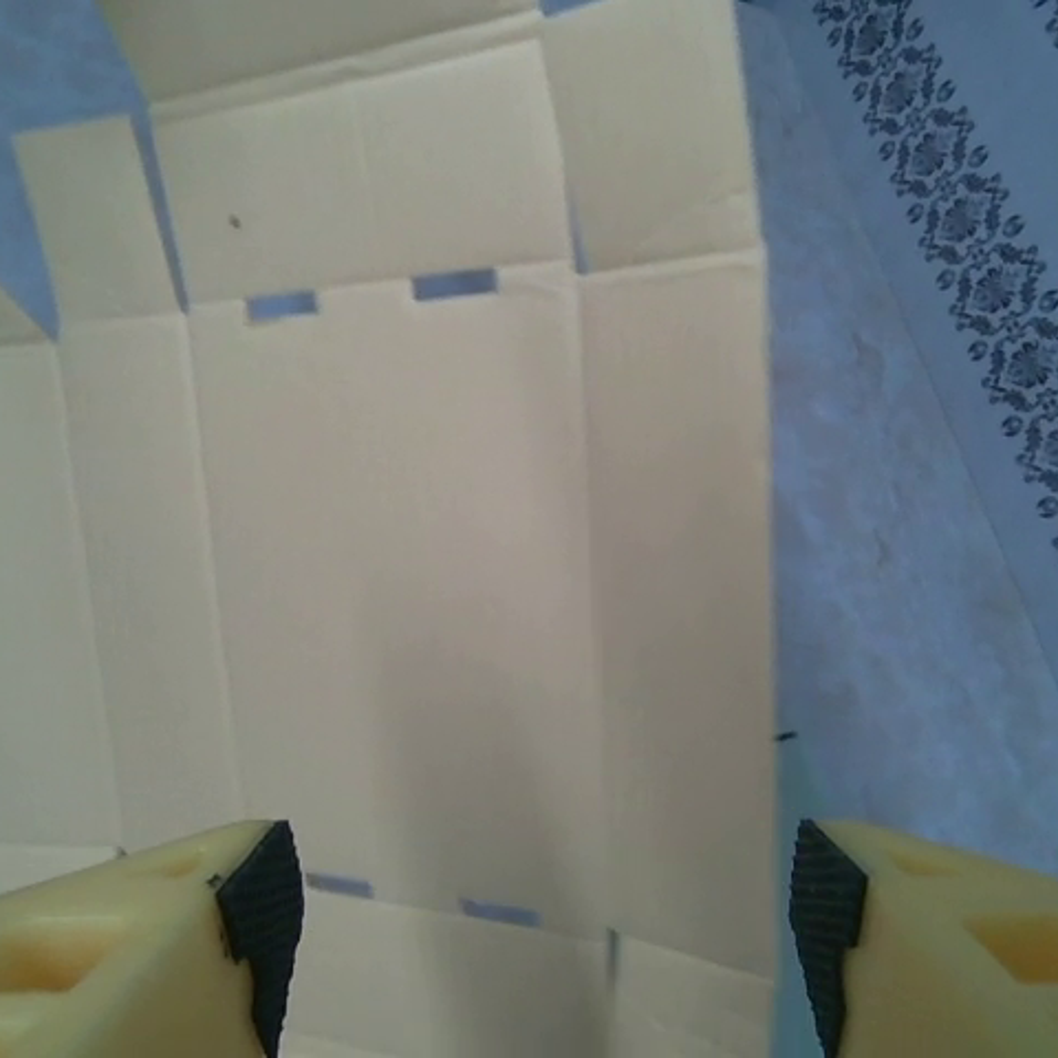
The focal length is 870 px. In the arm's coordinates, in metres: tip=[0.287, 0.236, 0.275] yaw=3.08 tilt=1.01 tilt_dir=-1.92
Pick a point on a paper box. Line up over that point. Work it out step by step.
Paper box: at (364, 538)
Spot straight below the gripper: (232, 962)
Gap right in the image ≈ -0.006 m, after correcting for the viewing angle (in raw pixels, the point is right of the landing spot)
Gap up in the image ≈ 0.082 m
Image right, in the arm's axes = (cos(yaw), sin(yaw)) = (cos(3.08), sin(3.08)) = (-0.998, 0.062)
Image up, in the arm's axes = (-sin(yaw), cos(yaw)) = (-0.062, -0.998)
Move = gap right * image right + gap up * image up = -0.006 * (-0.998, 0.062) + 0.082 * (-0.062, -0.998) = (0.001, -0.082) m
Goal = tip + move = (0.287, 0.236) + (0.001, -0.082) = (0.288, 0.154) m
Length of the move = sqrt(0.001^2 + (-0.082)^2) = 0.082 m
Already lined up (within 0.02 m)? 0.082 >= 0.02, so no
